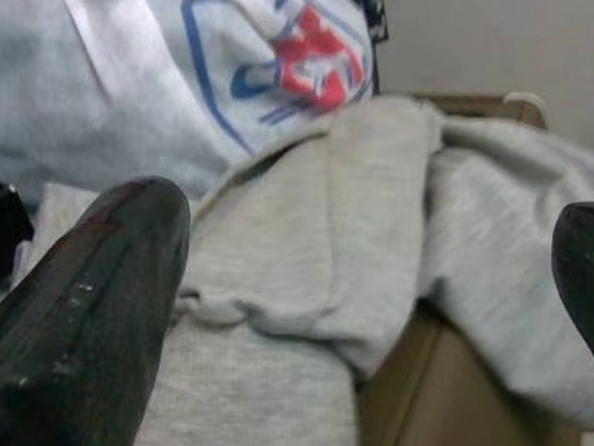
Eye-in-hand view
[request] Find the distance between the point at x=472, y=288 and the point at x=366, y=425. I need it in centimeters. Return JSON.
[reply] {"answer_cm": 7.6}
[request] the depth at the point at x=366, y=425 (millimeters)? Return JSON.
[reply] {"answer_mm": 217}
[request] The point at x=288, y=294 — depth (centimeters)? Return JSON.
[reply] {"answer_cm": 19.9}
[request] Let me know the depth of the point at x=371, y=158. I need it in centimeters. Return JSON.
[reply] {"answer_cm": 28.1}
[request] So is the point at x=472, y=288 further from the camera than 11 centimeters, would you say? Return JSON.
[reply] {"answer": true}
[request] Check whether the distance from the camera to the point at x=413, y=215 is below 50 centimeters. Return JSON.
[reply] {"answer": true}
